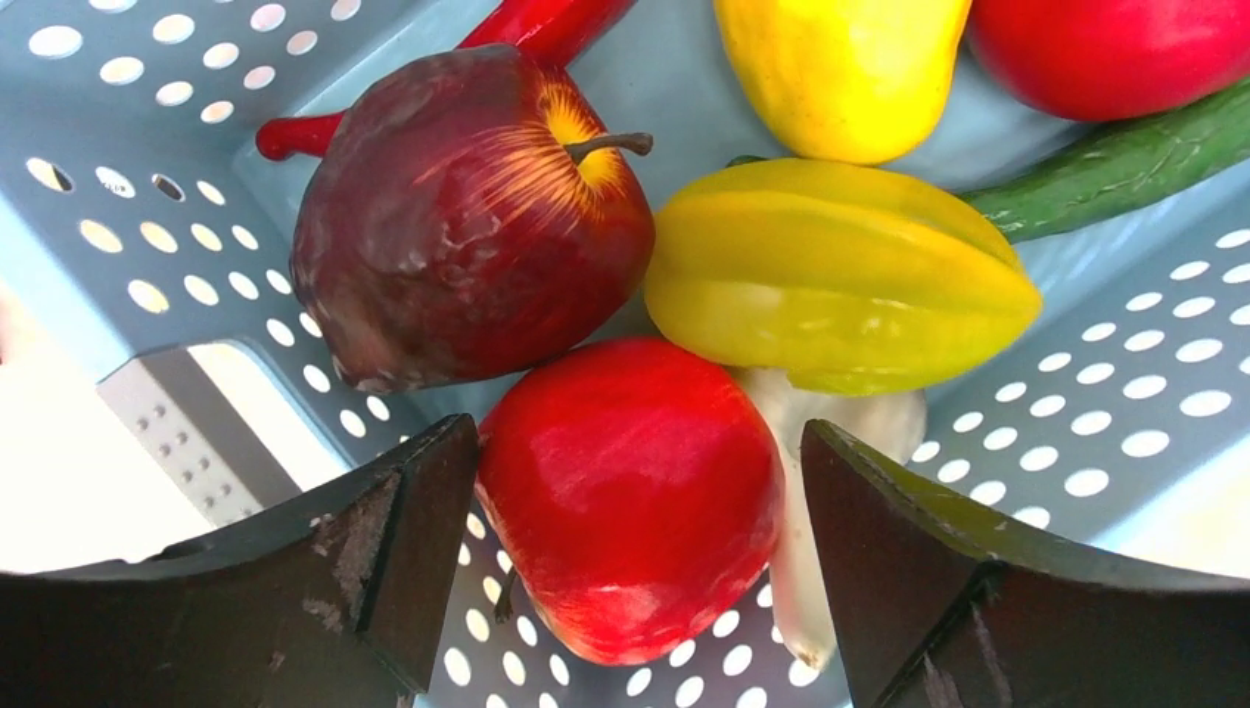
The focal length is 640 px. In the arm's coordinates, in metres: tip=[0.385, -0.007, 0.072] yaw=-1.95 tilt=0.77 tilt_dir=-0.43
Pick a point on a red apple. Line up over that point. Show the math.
Red apple: at (631, 480)
Going straight down, the gripper lands at: (635, 436)
Offset right in the image ≈ -0.001 m
Offset up in the image ≈ -0.005 m
Image right, in the arm's axes = (cos(yaw), sin(yaw)) = (cos(-1.95), sin(-1.95)) = (-0.370, -0.929)
Image up, in the arm's axes = (-sin(yaw), cos(yaw)) = (0.929, -0.370)
Move = offset right × image right + offset up × image up = -0.001 × (-0.370, -0.929) + (-0.005) × (0.929, -0.370) = (-0.004, 0.003) m
Goal = tip + move = (0.385, -0.007) + (-0.004, 0.003) = (0.381, -0.004) m
Length of the move = √((-0.004)² + 0.003²) = 0.005 m
Already lined up (within 0.02 m)? 0.005 < 0.02, so yes
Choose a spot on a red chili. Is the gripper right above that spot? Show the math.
Red chili: at (553, 28)
Going straight down, the gripper lands at: (635, 436)
Offset right in the image ≈ -0.020 m
Offset up in the image ≈ 0.101 m
Image right, in the arm's axes = (cos(yaw), sin(yaw)) = (cos(-1.95), sin(-1.95)) = (-0.370, -0.929)
Image up, in the arm's axes = (-sin(yaw), cos(yaw)) = (0.929, -0.370)
Move = offset right × image right + offset up × image up = -0.020 × (-0.370, -0.929) + 0.101 × (0.929, -0.370) = (0.101, -0.019) m
Goal = tip + move = (0.385, -0.007) + (0.101, -0.019) = (0.486, -0.026) m
Length of the move = √(0.101² + (-0.019)²) = 0.103 m
Lined up (within 0.02 m)? 0.103 ≥ 0.02, so no
